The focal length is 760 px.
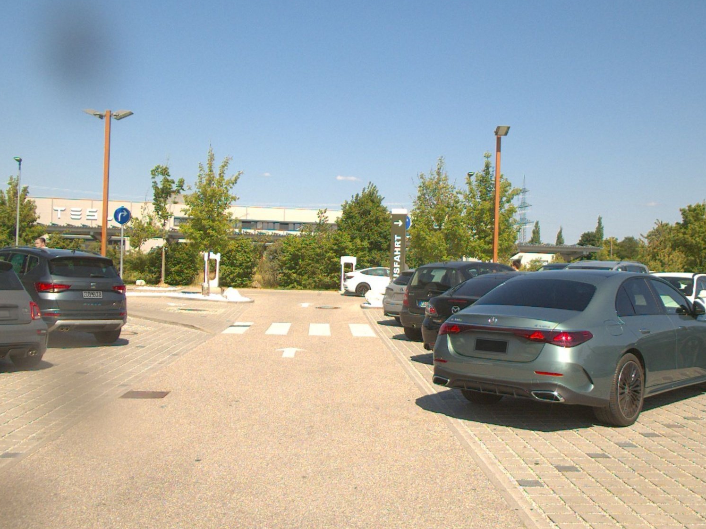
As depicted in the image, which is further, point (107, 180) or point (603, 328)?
point (107, 180)

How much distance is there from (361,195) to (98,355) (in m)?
33.5

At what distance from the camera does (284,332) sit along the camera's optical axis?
17140mm

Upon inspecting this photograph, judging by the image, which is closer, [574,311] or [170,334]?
[574,311]

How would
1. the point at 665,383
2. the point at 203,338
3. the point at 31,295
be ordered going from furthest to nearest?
the point at 203,338, the point at 31,295, the point at 665,383

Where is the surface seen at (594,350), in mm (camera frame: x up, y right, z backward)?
(-764, 2237, -7054)

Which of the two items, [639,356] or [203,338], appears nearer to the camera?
[639,356]

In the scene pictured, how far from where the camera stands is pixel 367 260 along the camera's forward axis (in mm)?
42016

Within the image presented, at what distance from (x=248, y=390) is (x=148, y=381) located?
1.45m

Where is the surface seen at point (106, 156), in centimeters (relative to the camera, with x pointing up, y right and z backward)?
(335, -802, -2478)

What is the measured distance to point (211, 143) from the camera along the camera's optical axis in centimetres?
2758

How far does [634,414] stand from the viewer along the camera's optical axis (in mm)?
7463

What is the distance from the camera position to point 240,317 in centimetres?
2104

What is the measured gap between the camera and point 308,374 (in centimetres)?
1065

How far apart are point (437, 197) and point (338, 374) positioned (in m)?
17.5

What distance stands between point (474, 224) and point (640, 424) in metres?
20.5

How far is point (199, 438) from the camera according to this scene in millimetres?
6766

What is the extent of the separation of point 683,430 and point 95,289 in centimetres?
954

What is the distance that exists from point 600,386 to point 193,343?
31.4 feet

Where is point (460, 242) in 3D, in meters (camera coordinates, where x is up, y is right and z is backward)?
(0.75, 3.93, -27.78)

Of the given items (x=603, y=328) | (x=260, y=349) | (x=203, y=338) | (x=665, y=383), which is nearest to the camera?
(x=603, y=328)

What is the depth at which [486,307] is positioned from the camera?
7.63m

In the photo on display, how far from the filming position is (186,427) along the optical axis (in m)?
7.14
